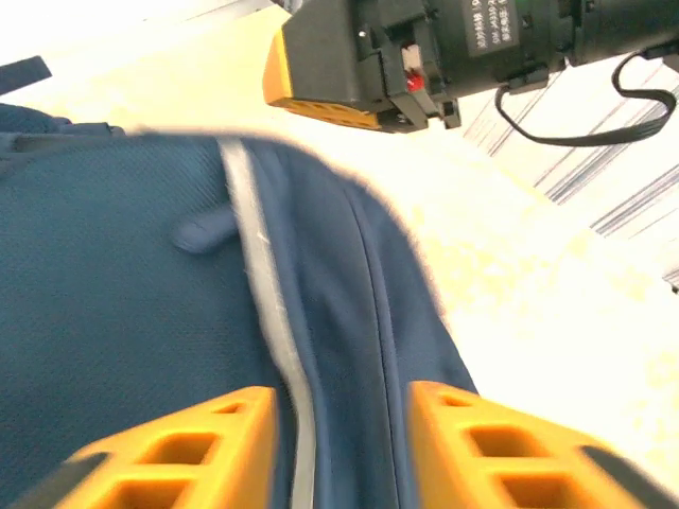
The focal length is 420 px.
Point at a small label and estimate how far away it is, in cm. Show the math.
Location: (491, 23)
Edges: (466, 28), (517, 21)
Size in pixels = √((517 − 466)² + (28 − 21)²) = 51 px
Actual size ≈ 2.1 cm
Distance = focal length × actual size / size in pixels = 420 × 2.1 / 51 = 17.3 cm
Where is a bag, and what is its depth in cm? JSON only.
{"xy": [140, 286], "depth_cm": 20.3}
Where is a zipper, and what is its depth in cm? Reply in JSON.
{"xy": [260, 264], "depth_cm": 20.8}
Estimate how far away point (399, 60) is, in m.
0.179
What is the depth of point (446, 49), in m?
0.181
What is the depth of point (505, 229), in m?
0.447
